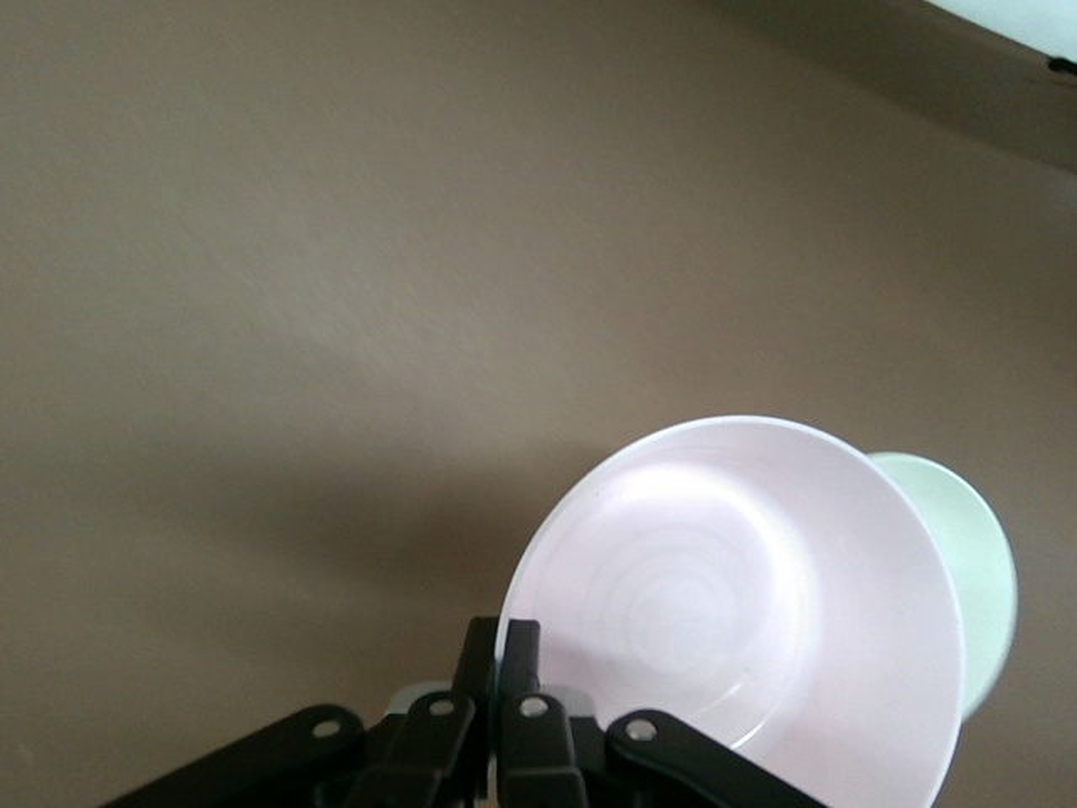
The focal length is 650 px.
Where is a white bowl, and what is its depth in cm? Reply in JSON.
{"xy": [737, 579], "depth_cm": 18.7}
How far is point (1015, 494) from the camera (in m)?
0.318
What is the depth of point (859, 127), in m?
0.298
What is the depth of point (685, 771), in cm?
9.8
